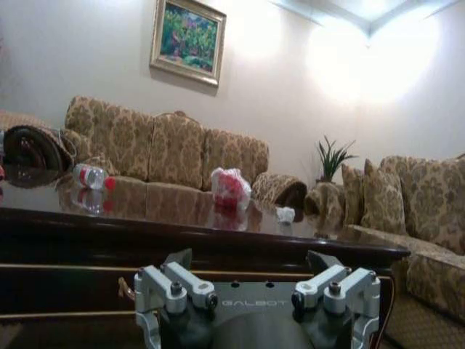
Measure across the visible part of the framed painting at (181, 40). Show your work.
Real size ≈ 79.5 cm
Endpoints: (152, 37), (222, 45)
Size in the image = √((222 - 152)² + (45 - 37)²) = 70 px
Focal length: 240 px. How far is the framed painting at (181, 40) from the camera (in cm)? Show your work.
Depth = focal length × real size / size in the image = 240 × 79.5 / 70 = 272.6 cm
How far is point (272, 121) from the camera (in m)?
3.129
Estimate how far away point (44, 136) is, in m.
1.577
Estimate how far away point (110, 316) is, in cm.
64.3
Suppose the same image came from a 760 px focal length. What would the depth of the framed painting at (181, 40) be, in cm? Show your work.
Depth = focal length × real size / size in the image = 760 × 79.5 / 70 = 863.1 cm
